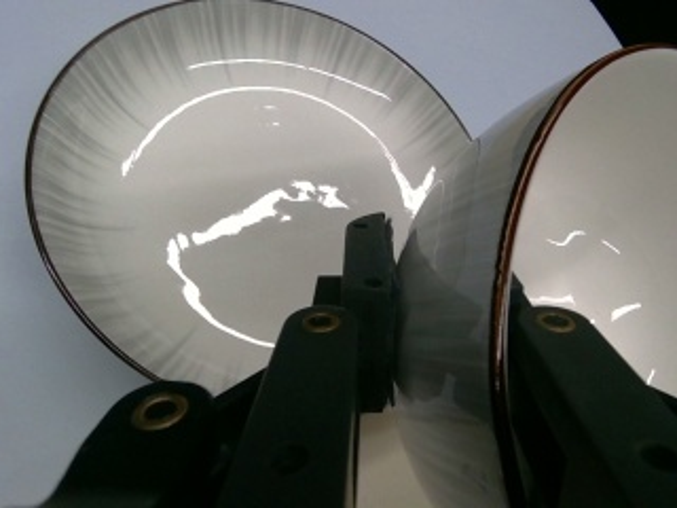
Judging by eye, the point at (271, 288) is 18.7 centimetres from the camera.
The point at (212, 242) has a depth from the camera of 18.7 centimetres.
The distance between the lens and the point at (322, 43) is 22.3 centimetres.
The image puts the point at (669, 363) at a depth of 15.2 centimetres.
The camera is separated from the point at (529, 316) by 7.0 centimetres.
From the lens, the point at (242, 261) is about 18.7 centimetres away.
